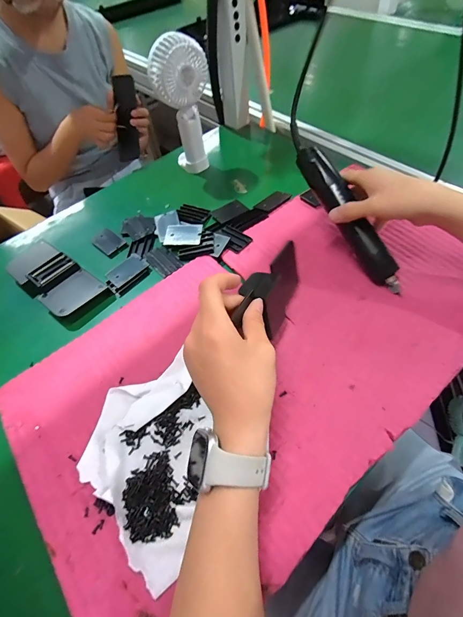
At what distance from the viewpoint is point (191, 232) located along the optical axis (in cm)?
46.7

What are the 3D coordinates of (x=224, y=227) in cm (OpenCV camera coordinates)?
(-1.1, -12.2, 47.8)

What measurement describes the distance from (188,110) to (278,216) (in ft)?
0.745

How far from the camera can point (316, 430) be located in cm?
31.0

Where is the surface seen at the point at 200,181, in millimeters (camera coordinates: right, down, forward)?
(-57, -230, 575)

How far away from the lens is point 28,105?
0.697m

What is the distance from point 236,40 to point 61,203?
61.3 cm

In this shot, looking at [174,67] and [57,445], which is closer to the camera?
[57,445]

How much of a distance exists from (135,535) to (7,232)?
1108 mm

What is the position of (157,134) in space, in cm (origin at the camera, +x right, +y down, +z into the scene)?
(-28.0, -65.6, 119.2)

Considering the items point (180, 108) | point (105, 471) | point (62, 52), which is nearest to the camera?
point (105, 471)

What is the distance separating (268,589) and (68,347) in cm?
32.0

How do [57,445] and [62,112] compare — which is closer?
[57,445]

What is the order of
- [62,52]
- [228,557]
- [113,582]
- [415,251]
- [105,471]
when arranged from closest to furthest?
[228,557], [113,582], [105,471], [415,251], [62,52]

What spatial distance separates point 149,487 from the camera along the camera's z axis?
286 millimetres

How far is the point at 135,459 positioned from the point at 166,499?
4.9cm

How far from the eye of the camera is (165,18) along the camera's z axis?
1.521m

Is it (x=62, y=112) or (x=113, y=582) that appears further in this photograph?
(x=62, y=112)

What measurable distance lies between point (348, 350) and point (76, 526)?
1.036 feet

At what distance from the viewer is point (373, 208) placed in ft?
1.158

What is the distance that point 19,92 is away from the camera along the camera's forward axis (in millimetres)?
676

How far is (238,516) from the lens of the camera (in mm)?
226

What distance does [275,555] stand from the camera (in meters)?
0.258
